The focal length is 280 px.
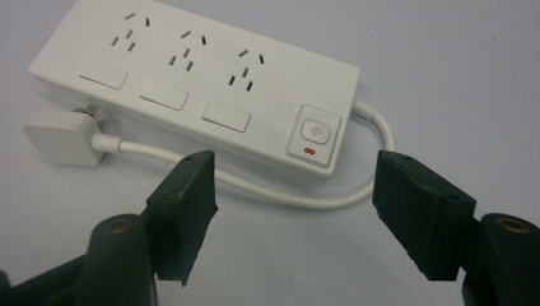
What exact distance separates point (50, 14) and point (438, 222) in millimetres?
301

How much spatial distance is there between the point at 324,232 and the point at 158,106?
13.8 centimetres

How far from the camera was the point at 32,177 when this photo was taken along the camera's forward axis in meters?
0.185

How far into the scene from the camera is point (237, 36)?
0.657 ft

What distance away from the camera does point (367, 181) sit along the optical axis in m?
0.199

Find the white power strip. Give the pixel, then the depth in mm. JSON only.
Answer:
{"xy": [191, 82], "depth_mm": 187}

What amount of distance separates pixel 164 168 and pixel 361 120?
149mm

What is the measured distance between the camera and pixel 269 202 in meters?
0.190

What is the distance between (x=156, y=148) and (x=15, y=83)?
5.12 inches

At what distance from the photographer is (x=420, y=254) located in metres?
0.077

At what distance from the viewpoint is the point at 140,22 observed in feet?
0.652

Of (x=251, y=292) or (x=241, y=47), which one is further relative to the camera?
(x=241, y=47)

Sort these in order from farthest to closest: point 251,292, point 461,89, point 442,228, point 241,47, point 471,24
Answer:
1. point 471,24
2. point 461,89
3. point 241,47
4. point 251,292
5. point 442,228

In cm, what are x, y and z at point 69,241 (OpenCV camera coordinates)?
(-12.8, 5.7, 17.5)

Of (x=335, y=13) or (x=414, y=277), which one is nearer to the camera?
(x=414, y=277)

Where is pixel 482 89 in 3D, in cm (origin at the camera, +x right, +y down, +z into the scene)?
(17.7, -5.2, 22.9)

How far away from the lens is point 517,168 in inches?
8.25

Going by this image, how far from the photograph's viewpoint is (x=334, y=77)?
0.639 feet
